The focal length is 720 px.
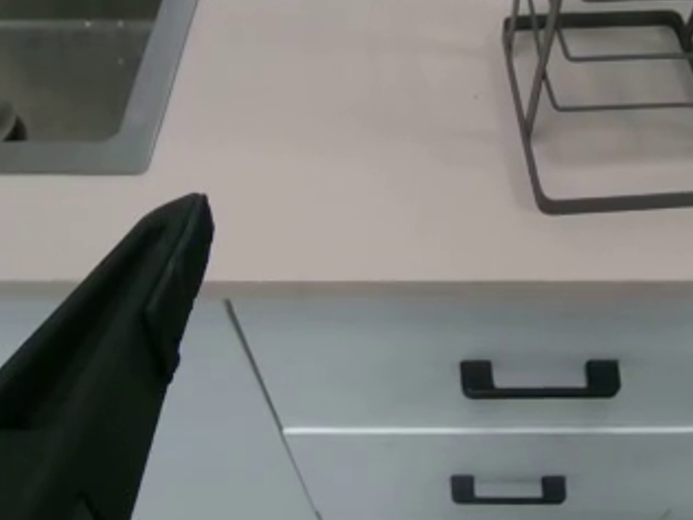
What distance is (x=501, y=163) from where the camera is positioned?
14.96 inches

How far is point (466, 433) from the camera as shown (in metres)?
0.484

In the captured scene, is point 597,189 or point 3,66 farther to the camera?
point 3,66

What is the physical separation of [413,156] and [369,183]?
0.030 meters

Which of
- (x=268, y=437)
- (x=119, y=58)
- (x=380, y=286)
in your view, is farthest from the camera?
(x=119, y=58)

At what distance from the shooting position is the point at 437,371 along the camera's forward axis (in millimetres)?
411

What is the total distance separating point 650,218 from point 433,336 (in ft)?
0.413

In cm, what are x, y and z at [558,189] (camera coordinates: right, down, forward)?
(10.9, -3.6, 36.0)

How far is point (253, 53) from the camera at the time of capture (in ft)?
1.500

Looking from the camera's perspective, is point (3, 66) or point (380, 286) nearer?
point (380, 286)

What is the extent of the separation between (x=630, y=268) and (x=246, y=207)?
0.627ft

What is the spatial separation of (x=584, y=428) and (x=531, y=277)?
18.7 centimetres

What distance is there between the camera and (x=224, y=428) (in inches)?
19.78

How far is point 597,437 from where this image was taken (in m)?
0.480

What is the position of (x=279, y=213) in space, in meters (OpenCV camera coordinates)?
(-0.032, -0.023, 0.368)

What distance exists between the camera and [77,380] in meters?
0.091

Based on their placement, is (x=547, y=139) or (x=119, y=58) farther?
(x=119, y=58)

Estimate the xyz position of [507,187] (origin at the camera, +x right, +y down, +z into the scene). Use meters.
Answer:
(0.084, -0.038, 0.368)

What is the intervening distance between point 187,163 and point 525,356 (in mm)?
210

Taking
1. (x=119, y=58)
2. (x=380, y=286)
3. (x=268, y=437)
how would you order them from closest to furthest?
(x=380, y=286), (x=268, y=437), (x=119, y=58)

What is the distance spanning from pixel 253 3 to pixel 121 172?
16.7 cm

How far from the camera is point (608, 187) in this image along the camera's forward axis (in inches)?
14.14

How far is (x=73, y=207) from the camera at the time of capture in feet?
1.263
